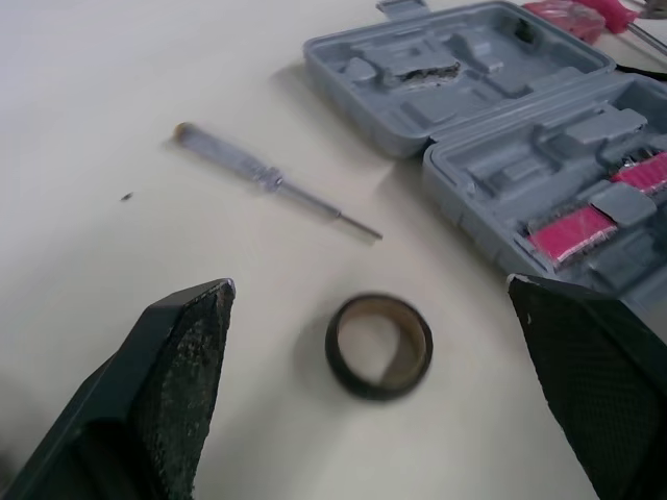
greater camera distance (pixel 561,48, the tape roll at 378,345) ... pixel 561,48
greater camera distance (pixel 582,325, pixel 351,291) ... pixel 351,291
greater camera distance (pixel 561,141, pixel 525,293) ... pixel 561,141
